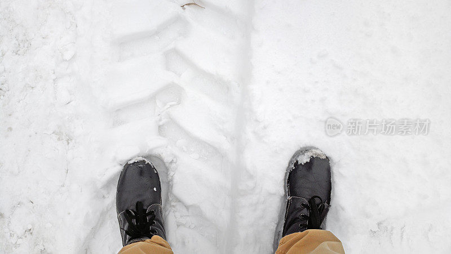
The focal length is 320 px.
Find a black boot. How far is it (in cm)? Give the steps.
Pixel: (306, 191)
Edges: (301, 231), (313, 148)
Size in pixels = √((313 - 301)² + (231 - 148)²) = 84 px
Real size ≈ 20.1 cm
Distance from the camera = focal length · real size / size in pixels = 320 · 20.1 / 84 = 76.6 cm
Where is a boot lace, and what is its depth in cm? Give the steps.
Pixel: (140, 222)
Edges: (136, 202), (142, 236)
Size in pixels = √((142 - 136)² + (236 - 202)²) = 35 px
Real size ≈ 7.9 cm
Distance from the camera = focal length · real size / size in pixels = 320 · 7.9 / 35 = 72.2 cm
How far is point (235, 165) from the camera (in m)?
0.776
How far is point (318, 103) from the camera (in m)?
0.765
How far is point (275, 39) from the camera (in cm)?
78.0
